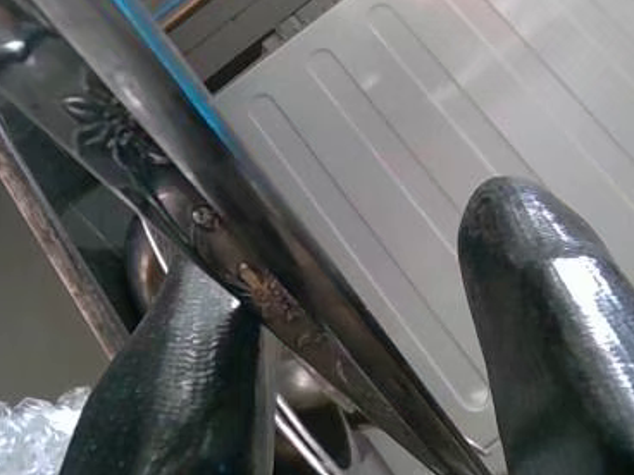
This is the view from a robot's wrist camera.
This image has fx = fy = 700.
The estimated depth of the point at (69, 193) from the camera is 35.6 cm.
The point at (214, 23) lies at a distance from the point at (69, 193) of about 17.8 cm.
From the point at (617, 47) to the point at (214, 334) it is 71.8 cm.
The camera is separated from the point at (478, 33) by 70.2 cm.
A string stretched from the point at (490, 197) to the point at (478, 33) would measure 66.1 cm.
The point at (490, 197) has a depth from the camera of 9.2 cm.
